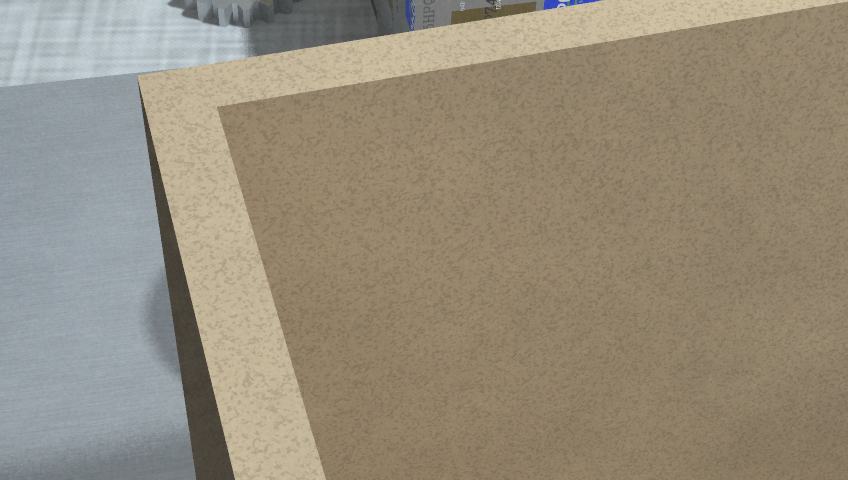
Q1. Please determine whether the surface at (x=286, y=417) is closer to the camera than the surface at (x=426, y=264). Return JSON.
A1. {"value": true}

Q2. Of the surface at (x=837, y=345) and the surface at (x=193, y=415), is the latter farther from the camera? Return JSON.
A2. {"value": false}

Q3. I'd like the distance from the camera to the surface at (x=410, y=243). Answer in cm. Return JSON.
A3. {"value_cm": 29.5}

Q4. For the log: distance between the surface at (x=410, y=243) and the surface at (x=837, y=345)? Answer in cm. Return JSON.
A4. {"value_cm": 12.1}

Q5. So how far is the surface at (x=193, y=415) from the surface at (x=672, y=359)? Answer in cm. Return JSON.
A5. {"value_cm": 11.1}

